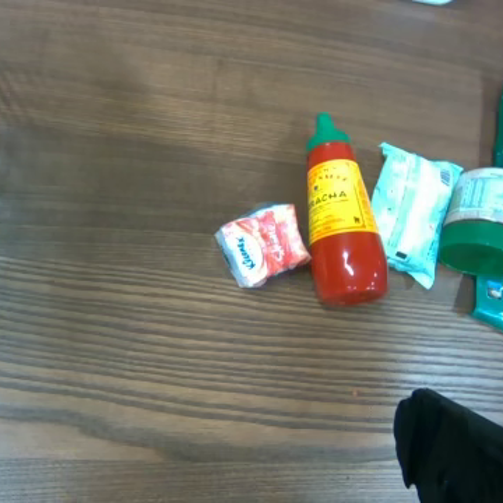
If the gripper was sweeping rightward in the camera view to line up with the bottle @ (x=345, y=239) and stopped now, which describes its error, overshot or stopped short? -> stopped short
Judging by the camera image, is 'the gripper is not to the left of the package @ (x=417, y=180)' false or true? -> false
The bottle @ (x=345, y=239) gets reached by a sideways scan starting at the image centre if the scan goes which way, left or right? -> right
